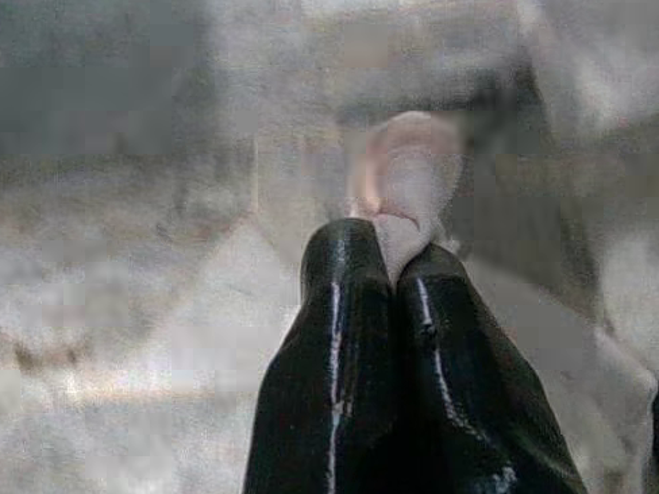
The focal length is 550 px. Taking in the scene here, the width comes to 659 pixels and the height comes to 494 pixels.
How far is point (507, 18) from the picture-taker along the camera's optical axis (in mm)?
707

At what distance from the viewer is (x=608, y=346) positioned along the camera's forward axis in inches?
25.13

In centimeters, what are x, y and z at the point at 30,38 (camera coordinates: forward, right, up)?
(83.5, -46.4, 32.4)

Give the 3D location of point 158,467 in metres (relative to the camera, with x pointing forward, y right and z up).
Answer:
(0.674, -0.207, -0.267)

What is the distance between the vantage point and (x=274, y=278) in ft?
2.255

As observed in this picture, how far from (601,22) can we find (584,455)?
0.553 m

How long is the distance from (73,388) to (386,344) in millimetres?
734

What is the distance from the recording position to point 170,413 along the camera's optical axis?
681mm

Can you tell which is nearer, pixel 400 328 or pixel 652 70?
pixel 400 328

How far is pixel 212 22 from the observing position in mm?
760

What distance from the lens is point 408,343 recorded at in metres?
0.066

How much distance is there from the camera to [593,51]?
0.690 meters

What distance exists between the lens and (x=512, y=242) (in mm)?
666

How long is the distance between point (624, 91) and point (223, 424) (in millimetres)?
660

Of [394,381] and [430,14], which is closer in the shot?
[394,381]

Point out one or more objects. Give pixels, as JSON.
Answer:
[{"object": "hanger", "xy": [411, 172]}]

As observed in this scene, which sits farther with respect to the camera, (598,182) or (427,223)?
(598,182)

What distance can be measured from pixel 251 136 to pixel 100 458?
444 mm
